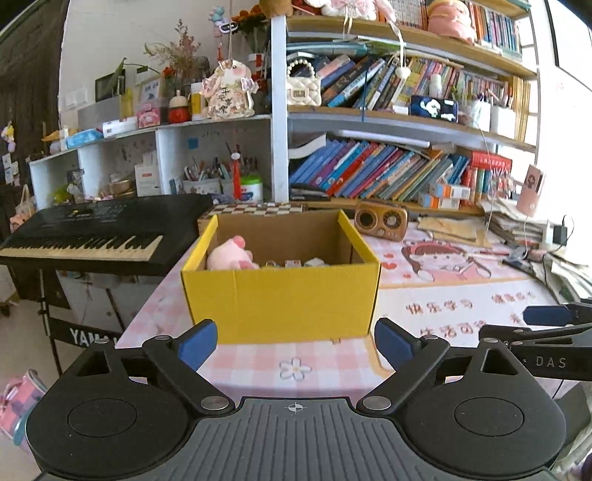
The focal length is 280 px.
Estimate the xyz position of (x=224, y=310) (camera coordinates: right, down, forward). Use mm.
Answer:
(-90, 68, 330)

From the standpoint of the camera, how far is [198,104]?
715mm

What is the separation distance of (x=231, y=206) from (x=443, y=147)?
30.05 inches

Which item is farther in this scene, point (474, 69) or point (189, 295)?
point (474, 69)

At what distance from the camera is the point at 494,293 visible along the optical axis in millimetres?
451

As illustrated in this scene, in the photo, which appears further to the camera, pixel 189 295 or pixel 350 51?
pixel 350 51

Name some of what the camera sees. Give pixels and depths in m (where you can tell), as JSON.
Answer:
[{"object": "pink plush paw", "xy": [229, 255], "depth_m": 0.392}, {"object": "chessboard", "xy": [255, 210]}, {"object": "yellow cardboard box", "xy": [281, 296], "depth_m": 0.326}, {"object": "pink checked tablecloth", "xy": [296, 365], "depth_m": 0.328}, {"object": "brown retro radio", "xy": [381, 220], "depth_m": 0.666}, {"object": "black keyboard", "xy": [96, 231], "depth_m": 0.670}]

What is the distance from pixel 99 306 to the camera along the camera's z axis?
1.06m

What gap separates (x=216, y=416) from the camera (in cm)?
5.5

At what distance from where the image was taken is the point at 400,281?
50.3 cm

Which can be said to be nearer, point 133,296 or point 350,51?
point 350,51

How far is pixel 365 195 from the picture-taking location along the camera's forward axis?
876 mm

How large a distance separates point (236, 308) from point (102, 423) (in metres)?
0.29

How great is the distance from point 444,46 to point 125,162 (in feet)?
4.41

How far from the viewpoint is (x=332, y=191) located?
0.87 metres

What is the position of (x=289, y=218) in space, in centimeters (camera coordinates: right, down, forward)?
(-1.3, -6.9, 50.3)

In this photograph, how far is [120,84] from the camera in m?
0.83

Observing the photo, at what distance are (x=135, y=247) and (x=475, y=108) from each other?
3.442ft
